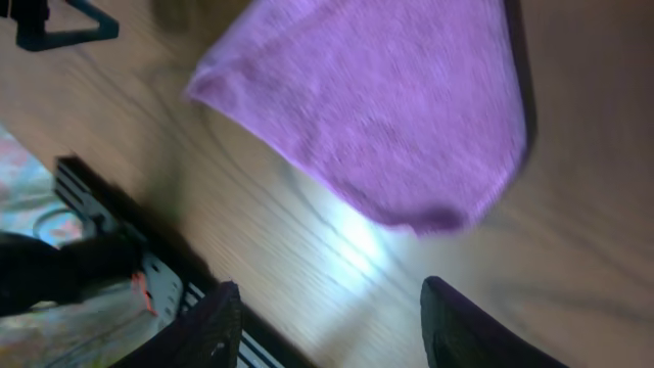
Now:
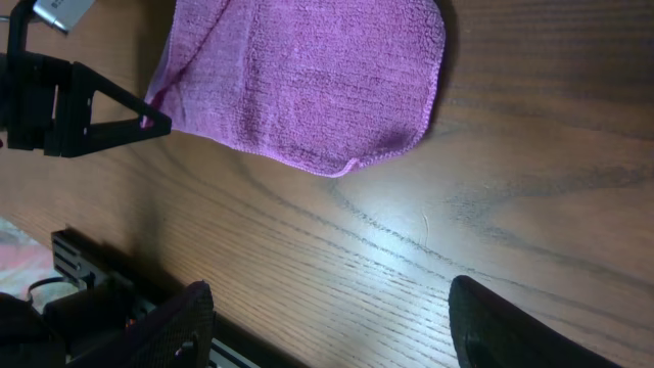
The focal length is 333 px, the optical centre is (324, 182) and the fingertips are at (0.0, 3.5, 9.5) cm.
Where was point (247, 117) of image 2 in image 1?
[308, 139]
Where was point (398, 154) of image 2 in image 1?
[448, 234]
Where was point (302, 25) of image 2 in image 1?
[388, 77]
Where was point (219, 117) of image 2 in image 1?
[280, 129]
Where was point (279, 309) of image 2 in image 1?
[292, 306]
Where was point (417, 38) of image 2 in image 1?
[498, 145]
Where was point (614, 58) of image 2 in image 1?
out of view
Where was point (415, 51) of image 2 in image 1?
[491, 154]
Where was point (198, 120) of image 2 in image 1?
[255, 121]
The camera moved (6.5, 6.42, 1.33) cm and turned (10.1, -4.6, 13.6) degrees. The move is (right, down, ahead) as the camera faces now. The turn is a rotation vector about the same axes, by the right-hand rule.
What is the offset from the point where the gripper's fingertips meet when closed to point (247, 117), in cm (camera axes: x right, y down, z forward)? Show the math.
Same point in image 1: (308, 139)
Lens distortion: small
With the camera's turn undone = (308, 139) rotated by (-10.1, 4.6, -13.6) degrees = (332, 199)
Disparity in x = 332 - 247 = 85 px
Pixels from centre = 332 - 324 = 8 px
Depth = (focal length * move right - pixels from centre * move ahead) / disparity = (333 * 6.5 - 8 * 1.33) / 85 = (2164.5 - 10.64) / 85 = 2153.86 / 85 = 25.3 cm
Right of the camera = (x - centre x) * depth / focal length = (247 - 324) * 25.3 / 333 = -5.9 cm
Down from the camera = (y - centre y) * depth / focal length = (117 - 182) * 25.3 / 333 = -4.9 cm
From the fingertips = (right, down, depth) - fingertips = (-5.9, -4.9, 25.3) - (0.0, 3.5, 9.5) = (-5.9, -8.4, 15.8) cm
Would closing now pinch that exact spot? no
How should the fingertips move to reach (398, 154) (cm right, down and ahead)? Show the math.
Same point in image 1: (448, 234)
Lens distortion: small
With the camera's turn undone = (448, 234) rotated by (-10.1, 4.6, -13.6) degrees = (501, 262)
Disparity in y = 262 - 154 = 108 px
Pixels from centre = 262 - 182 = 80 px
Depth = (focal length * move down - pixels from centre * move ahead) / disparity = (333 * 6.42 - 80 * 1.33) / 108 = (2137.86 - 106.4) / 108 = 2031.46 / 108 = 18.8 cm
Right of the camera = (x - centre x) * depth / focal length = (398 - 324) * 18.8 / 333 = 4.2 cm
Down from the camera = (y - centre y) * depth / focal length = (154 - 182) * 18.8 / 333 = -1.6 cm
From the fingertips = (right, down, depth) - fingertips = (4.2, -1.6, 18.8) - (0.0, 3.5, 9.5) = (4.2, -5.1, 9.3) cm
Would closing now pinch that exact spot? no
